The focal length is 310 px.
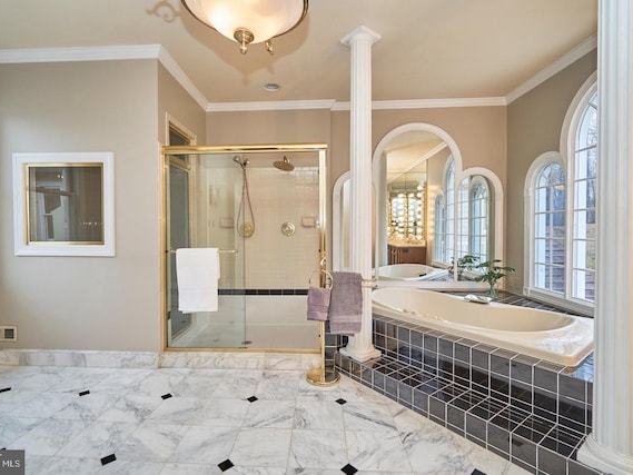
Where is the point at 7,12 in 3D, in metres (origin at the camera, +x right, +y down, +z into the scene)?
(-2.10, -1.52, 2.03)

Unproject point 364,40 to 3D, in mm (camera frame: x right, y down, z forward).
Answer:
(344, -1437, 2304)

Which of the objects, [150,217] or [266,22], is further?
[150,217]

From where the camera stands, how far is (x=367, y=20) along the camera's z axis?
2.20 m

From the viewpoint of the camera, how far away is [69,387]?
7.23ft

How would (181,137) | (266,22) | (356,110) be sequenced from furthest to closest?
(181,137)
(356,110)
(266,22)

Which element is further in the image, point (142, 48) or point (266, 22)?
point (142, 48)

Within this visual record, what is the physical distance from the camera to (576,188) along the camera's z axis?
280cm

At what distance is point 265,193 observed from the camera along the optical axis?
330 cm

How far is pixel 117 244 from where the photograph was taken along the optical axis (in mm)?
2524

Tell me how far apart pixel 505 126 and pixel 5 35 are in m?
4.67

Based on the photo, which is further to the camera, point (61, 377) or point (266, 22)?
point (61, 377)

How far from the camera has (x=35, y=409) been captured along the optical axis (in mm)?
1915

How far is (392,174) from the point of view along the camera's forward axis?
3.54 meters

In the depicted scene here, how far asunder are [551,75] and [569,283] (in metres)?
1.89

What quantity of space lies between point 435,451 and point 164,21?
3159mm

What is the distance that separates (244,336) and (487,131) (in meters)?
3.43

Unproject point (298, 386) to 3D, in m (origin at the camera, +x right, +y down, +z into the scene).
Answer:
(-0.13, 1.09, 2.28)

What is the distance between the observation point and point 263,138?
11.9 feet

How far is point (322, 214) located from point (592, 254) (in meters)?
2.28

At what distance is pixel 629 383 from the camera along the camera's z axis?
47.7 inches

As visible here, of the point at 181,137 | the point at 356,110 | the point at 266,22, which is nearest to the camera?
the point at 266,22

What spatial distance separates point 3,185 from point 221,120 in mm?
2103
